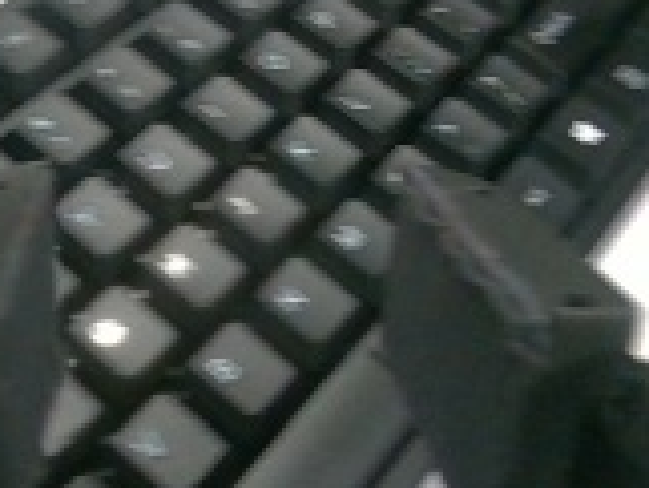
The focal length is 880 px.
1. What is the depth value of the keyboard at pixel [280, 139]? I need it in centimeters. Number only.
17.7
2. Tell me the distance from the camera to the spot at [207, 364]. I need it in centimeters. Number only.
14.6
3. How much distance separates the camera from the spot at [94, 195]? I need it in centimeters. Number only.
15.7
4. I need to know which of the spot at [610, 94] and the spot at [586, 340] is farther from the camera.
spot at [610, 94]
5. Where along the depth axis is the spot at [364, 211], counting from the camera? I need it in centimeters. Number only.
17.3
